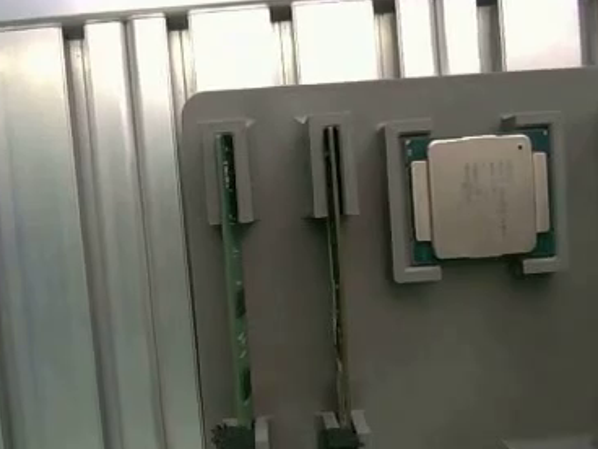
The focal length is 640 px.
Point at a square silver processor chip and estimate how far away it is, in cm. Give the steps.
Pixel: (480, 176)
Opposite edges: (479, 136), (486, 256)
Size in pixels = sqrt((486 - 479)^2 + (256 - 136)^2) = 120 px
True size ≈ 4.3 cm
Depth = focal length * true size / size in pixels = 640 * 4.3 / 120 = 22.9 cm
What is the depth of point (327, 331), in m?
0.24
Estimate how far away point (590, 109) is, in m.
0.24
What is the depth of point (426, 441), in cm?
24.6
